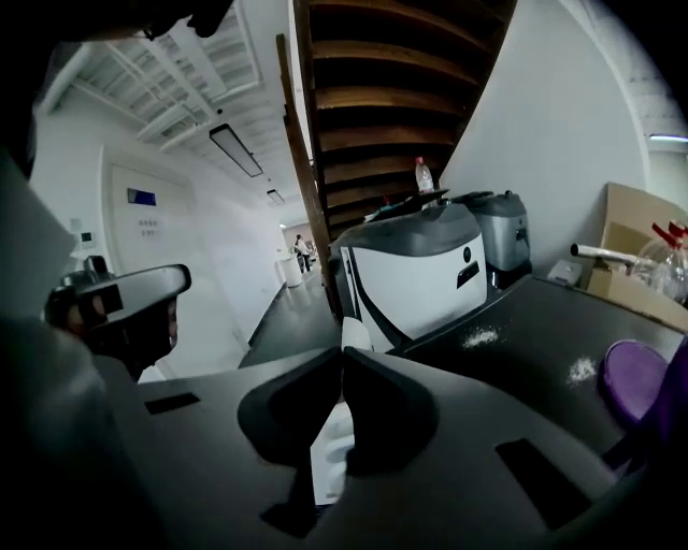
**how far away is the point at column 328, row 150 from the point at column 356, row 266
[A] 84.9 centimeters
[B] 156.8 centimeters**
A

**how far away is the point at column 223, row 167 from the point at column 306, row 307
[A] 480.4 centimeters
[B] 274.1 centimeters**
B

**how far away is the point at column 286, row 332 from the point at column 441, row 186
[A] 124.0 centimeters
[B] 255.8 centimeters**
B

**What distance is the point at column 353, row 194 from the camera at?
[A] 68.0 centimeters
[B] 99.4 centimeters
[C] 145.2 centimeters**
C

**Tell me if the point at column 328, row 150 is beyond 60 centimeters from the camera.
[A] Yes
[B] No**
A

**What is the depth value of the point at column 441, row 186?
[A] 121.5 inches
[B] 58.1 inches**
B

